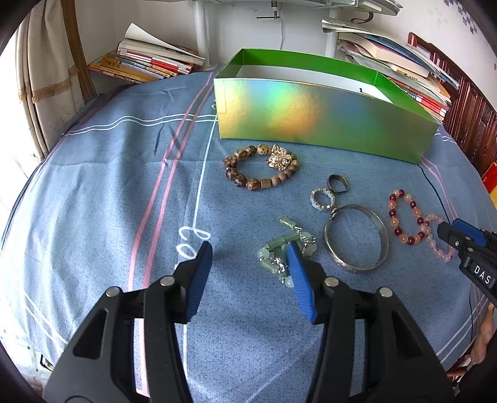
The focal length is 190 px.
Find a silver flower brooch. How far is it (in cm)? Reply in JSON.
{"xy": [279, 159], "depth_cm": 17.5}
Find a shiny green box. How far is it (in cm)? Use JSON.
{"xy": [313, 114], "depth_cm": 17.1}
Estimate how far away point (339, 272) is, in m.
0.120
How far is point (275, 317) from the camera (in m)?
0.103
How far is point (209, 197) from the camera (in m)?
0.162
